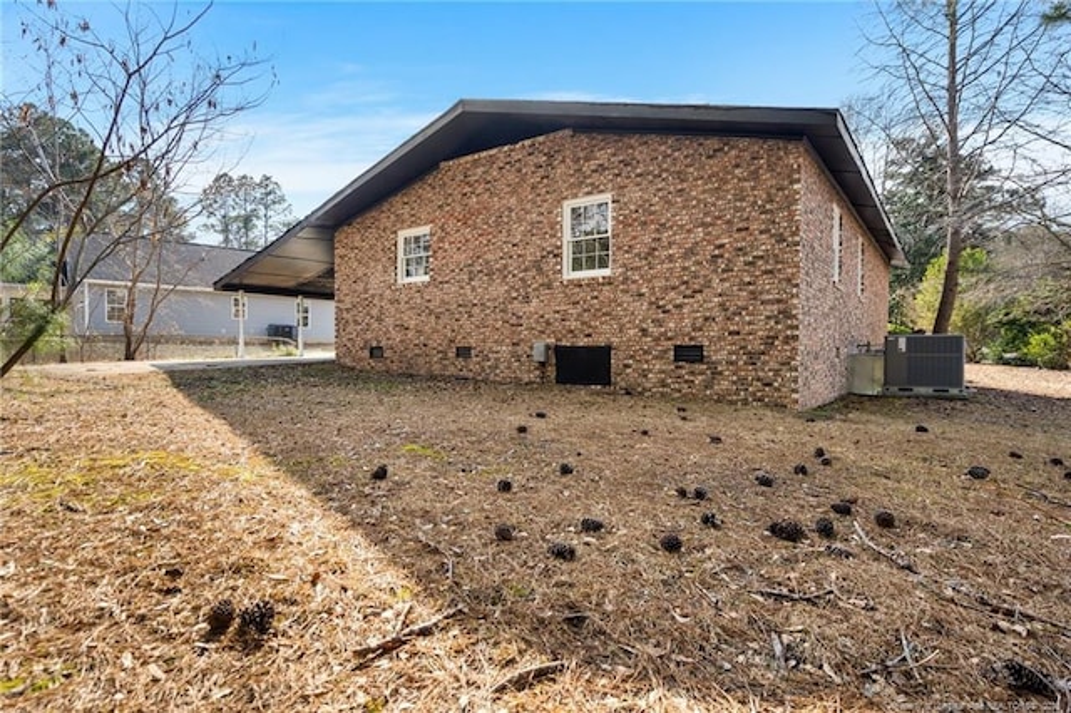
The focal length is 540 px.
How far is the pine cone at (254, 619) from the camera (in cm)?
181.3
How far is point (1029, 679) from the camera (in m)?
1.629
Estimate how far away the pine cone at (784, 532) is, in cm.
269.4
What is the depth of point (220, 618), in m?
1.815
